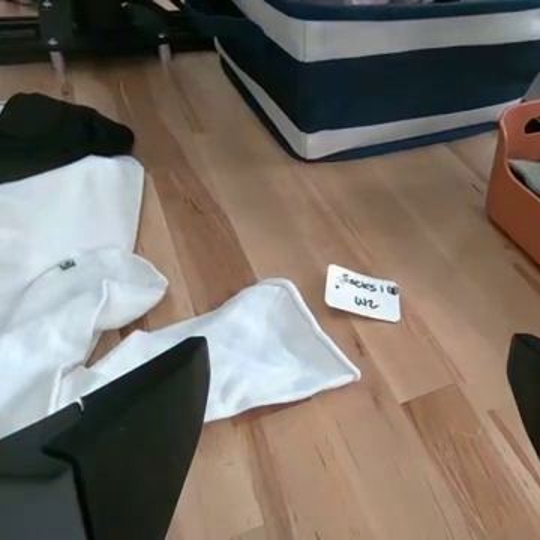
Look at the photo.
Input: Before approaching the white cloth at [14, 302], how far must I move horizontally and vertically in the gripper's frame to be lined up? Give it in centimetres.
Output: 19 centimetres left, 6 centimetres down
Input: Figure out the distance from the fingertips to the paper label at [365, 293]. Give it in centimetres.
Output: 21 centimetres
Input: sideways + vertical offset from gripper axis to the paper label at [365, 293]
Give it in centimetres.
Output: 2 centimetres right, 7 centimetres down
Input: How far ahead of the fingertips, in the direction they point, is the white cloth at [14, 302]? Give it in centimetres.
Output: 16 centimetres
